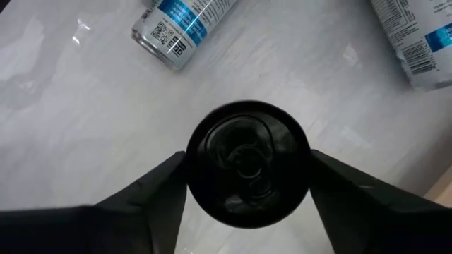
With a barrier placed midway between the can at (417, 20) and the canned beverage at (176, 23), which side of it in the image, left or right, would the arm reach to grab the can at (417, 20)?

Right.

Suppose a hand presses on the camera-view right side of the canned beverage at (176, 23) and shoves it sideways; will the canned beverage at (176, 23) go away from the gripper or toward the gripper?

Away from the gripper.

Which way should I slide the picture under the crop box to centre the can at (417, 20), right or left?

Left.

